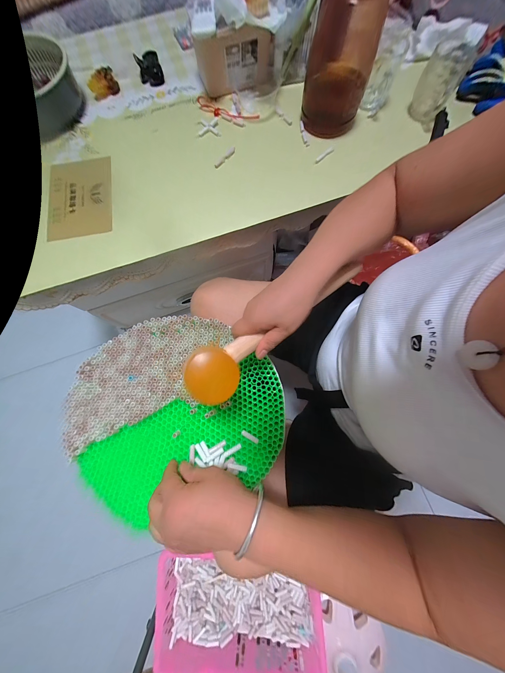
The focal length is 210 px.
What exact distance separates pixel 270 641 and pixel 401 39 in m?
1.504

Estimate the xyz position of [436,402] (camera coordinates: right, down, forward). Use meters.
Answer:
(0.171, 0.061, 0.199)

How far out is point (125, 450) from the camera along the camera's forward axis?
33.2 cm

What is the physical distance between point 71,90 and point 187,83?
279 millimetres

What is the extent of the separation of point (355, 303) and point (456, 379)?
244mm

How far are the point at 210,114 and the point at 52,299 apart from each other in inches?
22.37

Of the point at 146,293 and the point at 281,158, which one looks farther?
the point at 146,293

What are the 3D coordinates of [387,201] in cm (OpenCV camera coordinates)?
(18.3, -18.3, 28.9)

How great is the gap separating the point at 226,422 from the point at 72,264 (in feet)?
1.508

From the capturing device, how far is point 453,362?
19.3 centimetres

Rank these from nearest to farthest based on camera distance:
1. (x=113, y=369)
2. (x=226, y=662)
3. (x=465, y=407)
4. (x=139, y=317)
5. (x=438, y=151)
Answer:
(x=465, y=407) → (x=438, y=151) → (x=113, y=369) → (x=226, y=662) → (x=139, y=317)

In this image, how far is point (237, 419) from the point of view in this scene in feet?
1.098

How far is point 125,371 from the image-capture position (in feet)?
1.132

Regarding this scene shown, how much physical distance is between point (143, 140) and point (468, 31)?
32.97 inches

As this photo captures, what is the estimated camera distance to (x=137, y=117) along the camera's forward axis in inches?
21.06

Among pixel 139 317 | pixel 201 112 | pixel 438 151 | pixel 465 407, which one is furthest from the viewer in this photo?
pixel 139 317

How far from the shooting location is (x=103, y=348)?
353mm

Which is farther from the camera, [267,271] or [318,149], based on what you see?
[267,271]

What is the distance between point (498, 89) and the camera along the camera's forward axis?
0.504 meters

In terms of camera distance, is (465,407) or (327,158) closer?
(465,407)

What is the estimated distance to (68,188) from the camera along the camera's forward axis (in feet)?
1.597

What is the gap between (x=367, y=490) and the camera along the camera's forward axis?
394 mm

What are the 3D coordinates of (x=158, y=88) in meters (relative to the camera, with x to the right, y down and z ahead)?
(-0.242, -0.638, 0.551)
